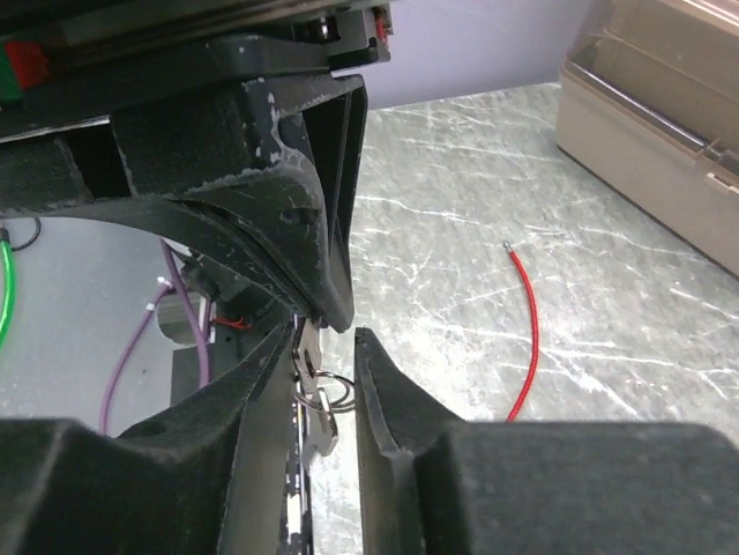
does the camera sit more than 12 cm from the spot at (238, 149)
No.

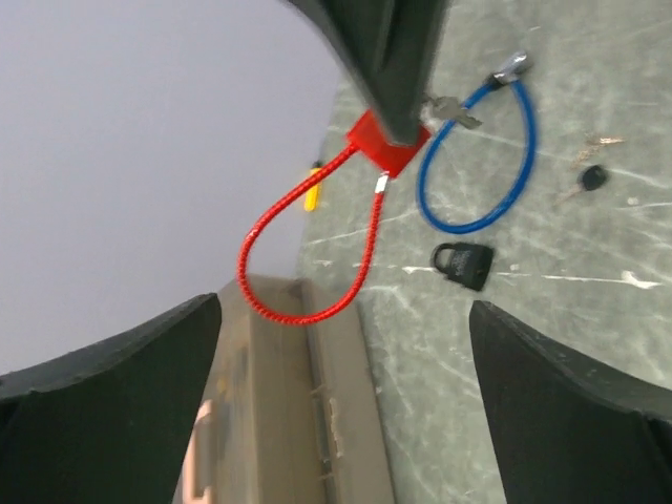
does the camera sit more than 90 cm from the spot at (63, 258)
No.

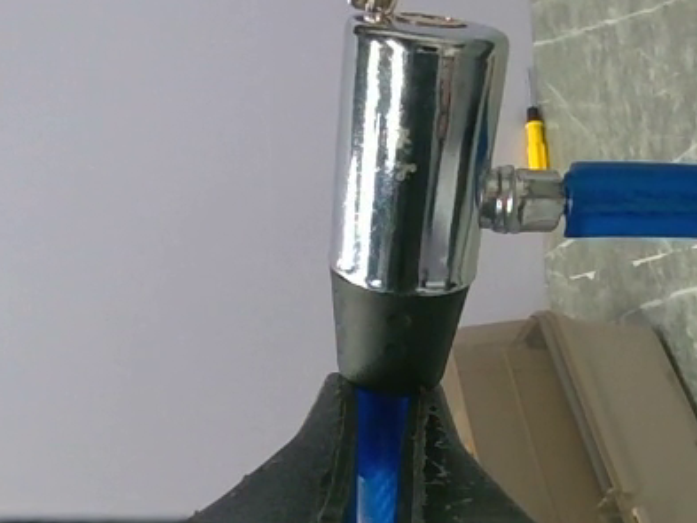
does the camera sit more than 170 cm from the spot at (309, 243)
No.

